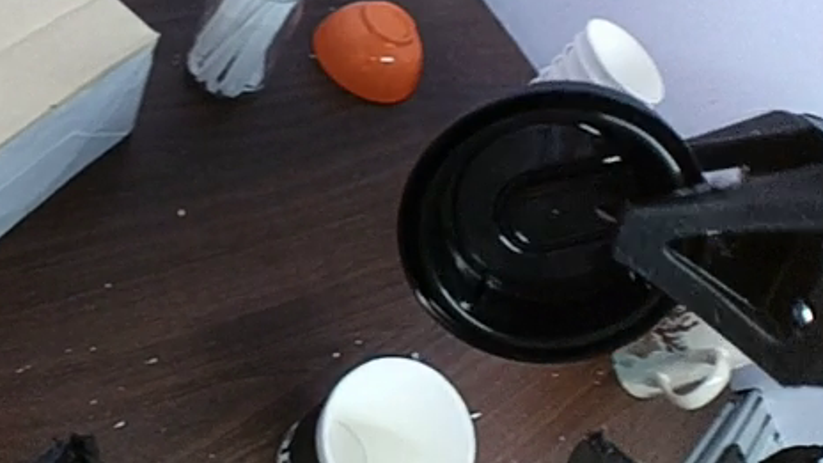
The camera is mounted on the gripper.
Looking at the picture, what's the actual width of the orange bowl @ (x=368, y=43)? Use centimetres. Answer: 10.3
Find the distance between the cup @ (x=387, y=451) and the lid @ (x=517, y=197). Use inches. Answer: 6.9
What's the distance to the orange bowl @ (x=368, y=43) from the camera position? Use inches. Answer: 21.6
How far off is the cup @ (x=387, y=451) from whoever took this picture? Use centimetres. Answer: 28.0
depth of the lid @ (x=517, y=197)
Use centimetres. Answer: 16.9
